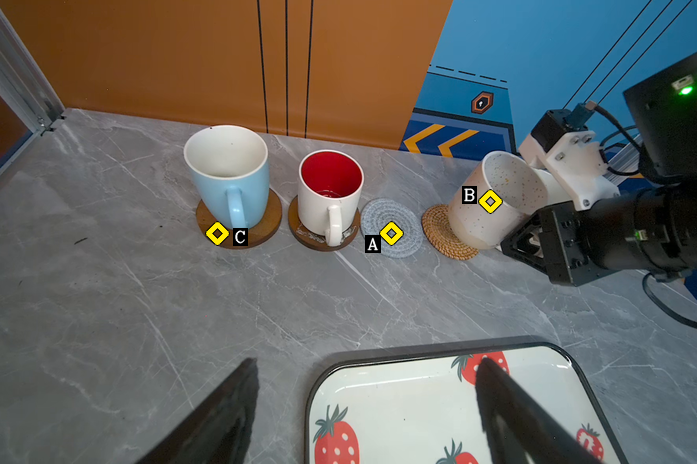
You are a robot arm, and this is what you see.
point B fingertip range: 25.5 cm
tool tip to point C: 32.2 cm
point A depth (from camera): 41.8 cm
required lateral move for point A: right
